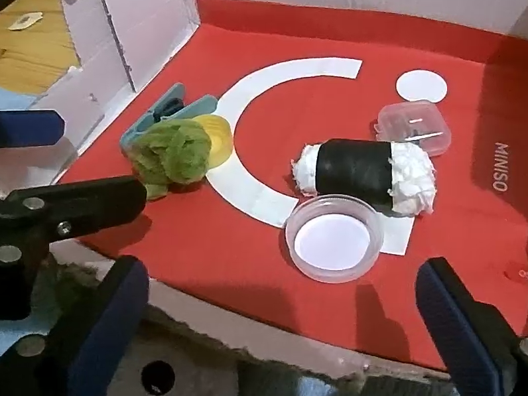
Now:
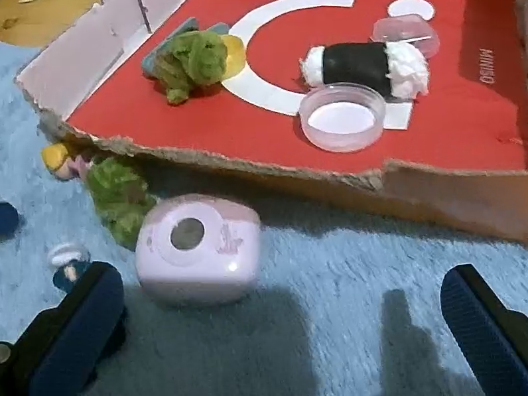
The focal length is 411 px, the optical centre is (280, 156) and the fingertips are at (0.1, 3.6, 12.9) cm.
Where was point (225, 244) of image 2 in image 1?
[196, 394]
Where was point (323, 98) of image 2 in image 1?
[314, 211]
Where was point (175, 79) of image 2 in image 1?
[151, 174]
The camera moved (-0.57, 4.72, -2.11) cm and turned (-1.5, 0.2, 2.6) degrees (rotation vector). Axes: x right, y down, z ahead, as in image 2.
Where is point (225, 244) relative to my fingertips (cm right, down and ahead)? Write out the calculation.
Match in image 1: (196, 394)
Lens distortion: too large to triangulate
Depth by eye ≈ 14.2 cm
Right of the camera = (x - centre x) · depth / focal length = (225 - 280) · 14.2 / 411 = -1.9 cm
Down from the camera = (y - centre y) · depth / focal length = (244 - 156) · 14.2 / 411 = 3.0 cm
From the fingertips = (right, down, depth) - fingertips = (-1.9, 3.0, 14.2) - (0.1, 3.6, 12.9) = (-2.0, -0.6, 1.3) cm
Between the fingers? maybe
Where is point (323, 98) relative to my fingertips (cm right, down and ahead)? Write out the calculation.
Match in image 1: (314, 211)
Lens distortion: small
Corrected for the turn = (314, 211) rotated by (1.5, -0.2, -2.6) degrees = (315, 199)
Disparity in y = 199 - 98 = 101 px
Pixels from centre = 199 - 156 = 43 px
Depth = (focal length · move down - pixels from centre · move ahead) / disparity = (411 · 4.72 - 43 · (-2.11)) / 101 = (1939.92 - (-90.73)) / 101 = 2030.65 / 101 = 20.1 cm
Right of the camera = (x - centre x) · depth / focal length = (323 - 280) · 20.1 / 411 = 2.1 cm
Down from the camera = (y - centre y) · depth / focal length = (98 - 156) · 20.1 / 411 = -2.8 cm
From the fingertips = (right, down, depth) - fingertips = (2.1, -2.8, 20.1) - (0.1, 3.6, 12.9) = (2.0, -6.4, 7.2) cm
Between the fingers? no
